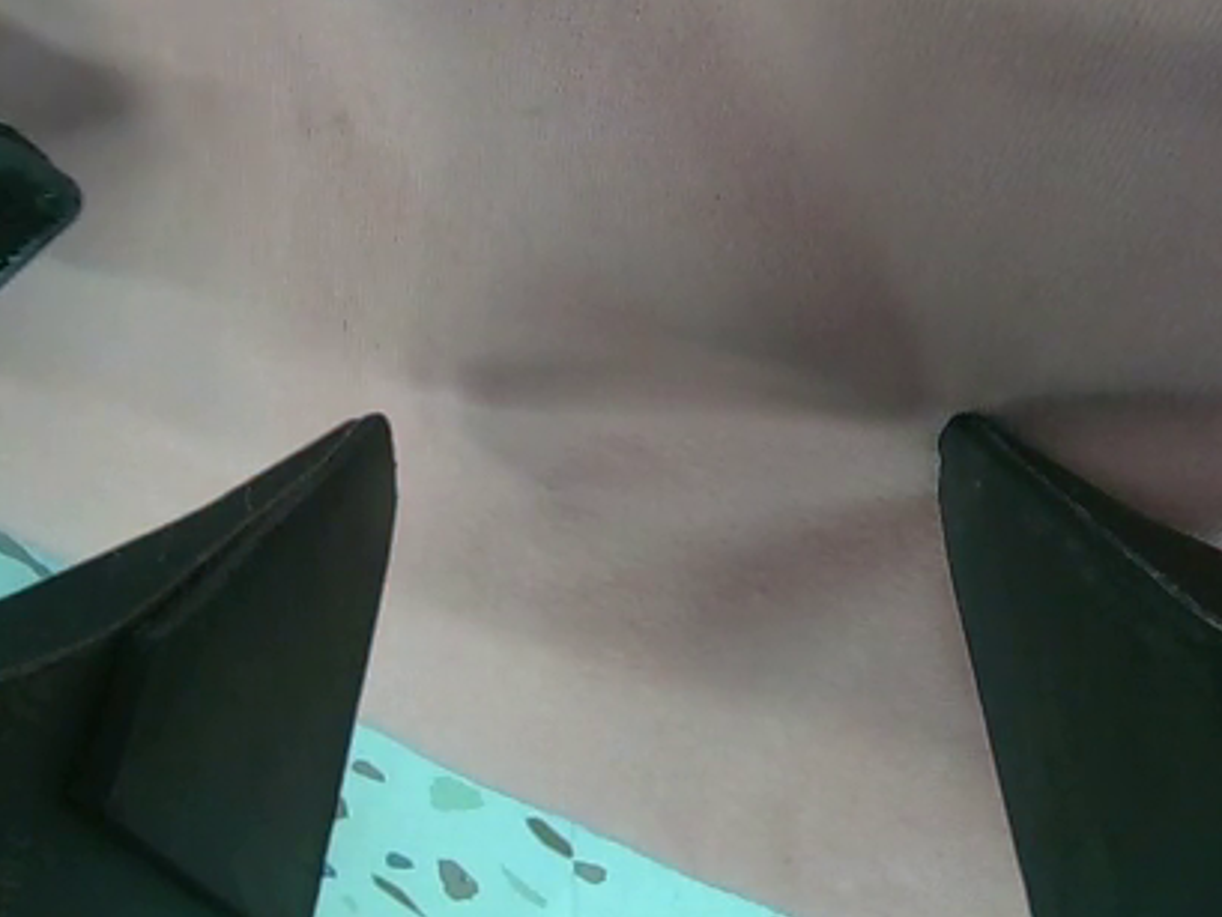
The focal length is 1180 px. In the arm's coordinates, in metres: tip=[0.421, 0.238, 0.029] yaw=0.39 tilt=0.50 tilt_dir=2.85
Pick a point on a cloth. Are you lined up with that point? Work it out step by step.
Cloth: pixel (670, 37)
Going straight down, the gripper lands at: (674, 433)
Offset right in the picture ~ 0.002 m
Offset up in the picture ~ 0.055 m
Picture right, in the arm's axes = (cos(yaw), sin(yaw)) = (cos(0.39), sin(0.39)) = (0.925, 0.380)
Picture up, in the arm's axes = (-sin(yaw), cos(yaw)) = (-0.380, 0.925)
Move = offset right * picture right + offset up * picture up = 0.002 * (0.925, 0.380) + 0.055 * (-0.380, 0.925) = (-0.019, 0.052) m
Goal = tip + move = (0.421, 0.238) + (-0.019, 0.052) = (0.402, 0.290) m
Length of the move = sqrt((-0.019)**2 + 0.052**2) = 0.055 m
Lined up (within 0.02 m)? 0.055 >= 0.02, so no
